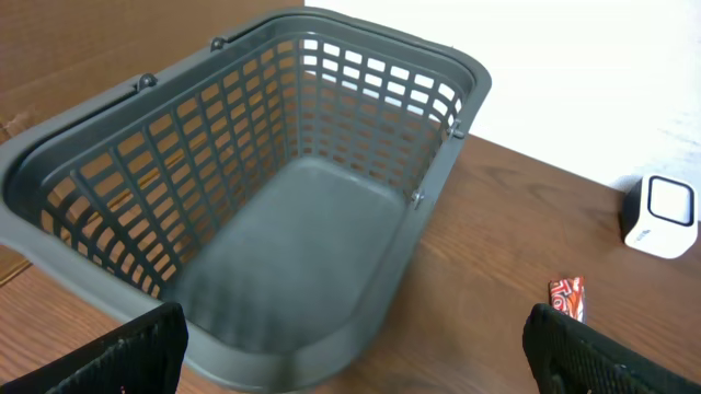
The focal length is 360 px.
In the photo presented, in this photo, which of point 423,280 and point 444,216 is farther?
point 444,216

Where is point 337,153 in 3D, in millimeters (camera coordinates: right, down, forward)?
(-26, -74, 606)

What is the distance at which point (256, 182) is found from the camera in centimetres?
55.1

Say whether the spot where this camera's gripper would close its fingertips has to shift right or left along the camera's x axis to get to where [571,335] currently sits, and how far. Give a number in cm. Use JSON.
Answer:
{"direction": "right", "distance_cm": 4.8}

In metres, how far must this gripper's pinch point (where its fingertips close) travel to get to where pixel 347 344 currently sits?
0.11

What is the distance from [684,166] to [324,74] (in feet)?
2.15

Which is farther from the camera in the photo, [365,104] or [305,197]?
[305,197]

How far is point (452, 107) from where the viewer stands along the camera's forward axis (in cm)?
44.1

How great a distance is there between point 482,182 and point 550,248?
6.71 inches

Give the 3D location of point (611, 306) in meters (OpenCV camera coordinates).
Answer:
(0.393, 0.167, 0.535)

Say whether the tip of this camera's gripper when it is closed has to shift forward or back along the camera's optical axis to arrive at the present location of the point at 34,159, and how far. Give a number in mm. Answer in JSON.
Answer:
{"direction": "forward", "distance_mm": 167}

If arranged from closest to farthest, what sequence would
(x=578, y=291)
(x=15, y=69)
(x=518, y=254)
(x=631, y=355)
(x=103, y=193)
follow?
(x=631, y=355) < (x=103, y=193) < (x=15, y=69) < (x=578, y=291) < (x=518, y=254)

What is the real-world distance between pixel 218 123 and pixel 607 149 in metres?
0.69

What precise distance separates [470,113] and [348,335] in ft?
0.83

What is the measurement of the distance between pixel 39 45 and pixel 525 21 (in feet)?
2.27

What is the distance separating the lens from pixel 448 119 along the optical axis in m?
0.45

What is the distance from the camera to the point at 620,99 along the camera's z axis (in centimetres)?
61.0

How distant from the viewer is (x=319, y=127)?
1.922 ft

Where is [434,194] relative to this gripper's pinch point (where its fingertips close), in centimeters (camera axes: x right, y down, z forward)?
(6.5, -3.6, 18.6)

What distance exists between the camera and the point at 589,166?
2.328 ft

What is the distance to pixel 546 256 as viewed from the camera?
1.924 ft

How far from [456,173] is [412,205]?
18.14 inches

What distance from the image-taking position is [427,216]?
0.27 meters

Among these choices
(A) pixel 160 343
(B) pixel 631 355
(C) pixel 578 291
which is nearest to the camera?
(B) pixel 631 355

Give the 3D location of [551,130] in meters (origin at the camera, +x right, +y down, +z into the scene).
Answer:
(0.392, -0.132, 0.701)

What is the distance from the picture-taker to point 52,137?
27.3 centimetres

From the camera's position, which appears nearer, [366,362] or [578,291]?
[366,362]
